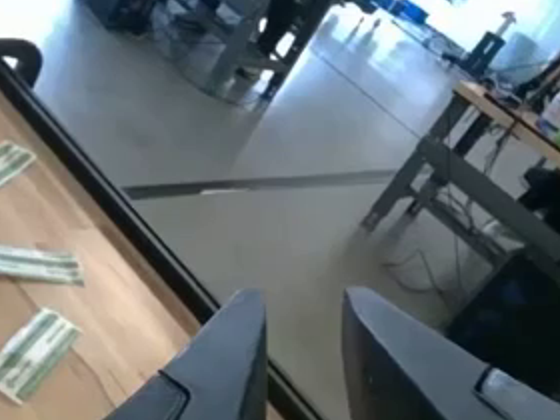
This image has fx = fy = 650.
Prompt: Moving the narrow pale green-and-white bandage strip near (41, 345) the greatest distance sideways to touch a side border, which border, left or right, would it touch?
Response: right

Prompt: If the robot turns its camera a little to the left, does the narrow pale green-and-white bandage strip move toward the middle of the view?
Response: yes

